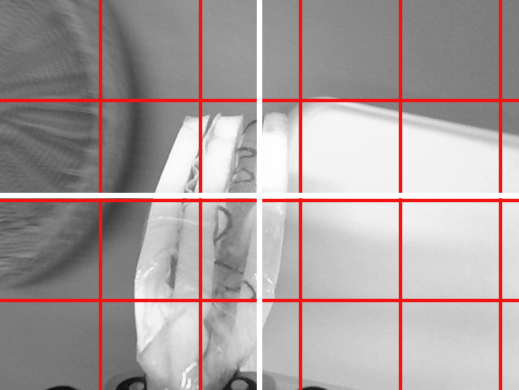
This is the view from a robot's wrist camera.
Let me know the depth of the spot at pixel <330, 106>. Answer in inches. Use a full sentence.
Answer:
From where the picture was taken, the spot at pixel <330, 106> is about 14 in away.
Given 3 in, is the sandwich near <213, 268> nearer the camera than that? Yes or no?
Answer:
No.
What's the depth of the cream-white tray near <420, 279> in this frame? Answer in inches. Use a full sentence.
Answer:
Relative to the camera, the cream-white tray near <420, 279> sits at a depth of 14 in.
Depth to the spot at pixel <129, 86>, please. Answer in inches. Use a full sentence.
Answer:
The spot at pixel <129, 86> has a depth from the camera of 13 in.
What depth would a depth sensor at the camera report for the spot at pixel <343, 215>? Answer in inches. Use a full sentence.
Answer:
Seen from the camera, the spot at pixel <343, 215> lies at a depth of 14 in.
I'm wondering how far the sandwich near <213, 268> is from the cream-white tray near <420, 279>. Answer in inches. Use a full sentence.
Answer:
The vector from the cream-white tray near <420, 279> to the sandwich near <213, 268> has a length of 11 in.
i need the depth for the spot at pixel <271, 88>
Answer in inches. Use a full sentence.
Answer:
The depth of the spot at pixel <271, 88> is 14 in.
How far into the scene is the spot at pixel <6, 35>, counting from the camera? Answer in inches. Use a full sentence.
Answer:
The spot at pixel <6, 35> has a depth from the camera of 13 in.
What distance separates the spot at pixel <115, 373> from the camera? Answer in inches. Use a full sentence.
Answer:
From where the picture was taken, the spot at pixel <115, 373> is about 15 in away.
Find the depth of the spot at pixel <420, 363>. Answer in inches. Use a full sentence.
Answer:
The spot at pixel <420, 363> lies at roughly 15 in from the camera.
